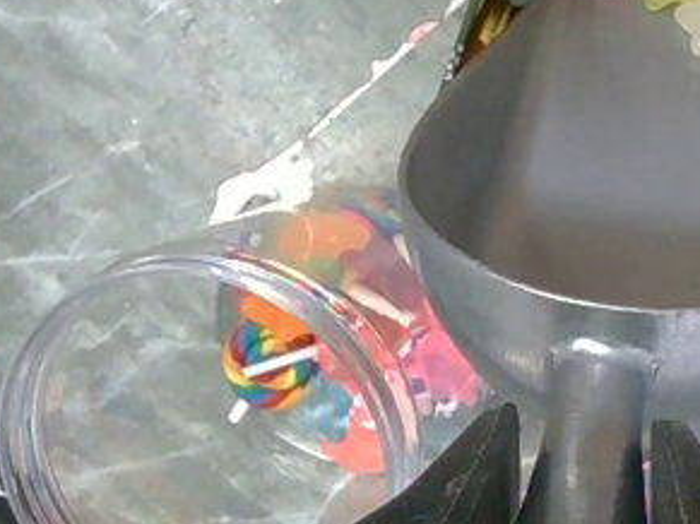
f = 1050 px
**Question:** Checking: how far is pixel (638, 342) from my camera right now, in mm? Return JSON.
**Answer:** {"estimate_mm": 141}

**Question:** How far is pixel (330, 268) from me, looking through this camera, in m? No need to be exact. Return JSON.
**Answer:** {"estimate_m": 0.26}

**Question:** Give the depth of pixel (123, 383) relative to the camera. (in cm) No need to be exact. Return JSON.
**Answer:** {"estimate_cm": 34}

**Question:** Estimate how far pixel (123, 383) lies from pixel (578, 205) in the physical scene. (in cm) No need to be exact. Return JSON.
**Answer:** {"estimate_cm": 20}

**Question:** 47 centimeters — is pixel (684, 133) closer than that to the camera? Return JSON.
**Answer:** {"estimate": true}

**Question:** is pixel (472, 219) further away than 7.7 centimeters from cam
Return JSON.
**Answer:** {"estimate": true}

